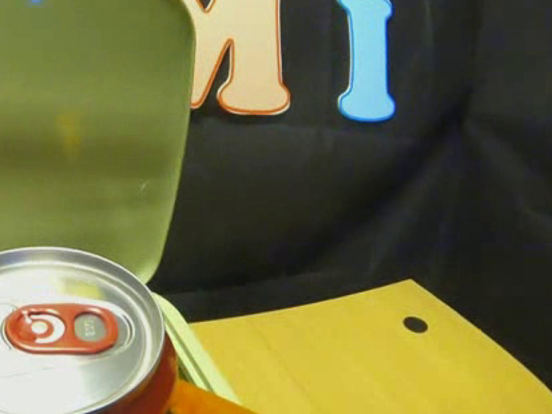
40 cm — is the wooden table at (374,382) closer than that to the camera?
No.

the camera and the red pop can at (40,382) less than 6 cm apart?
No.

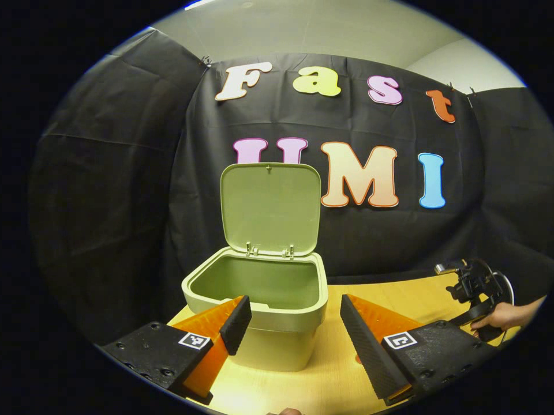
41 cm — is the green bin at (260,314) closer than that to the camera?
Yes.

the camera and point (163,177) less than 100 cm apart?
Yes.

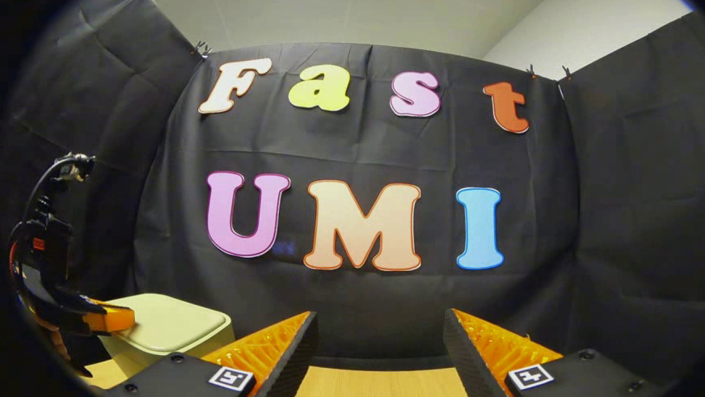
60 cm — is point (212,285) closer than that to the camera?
No.

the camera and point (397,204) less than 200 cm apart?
Yes.

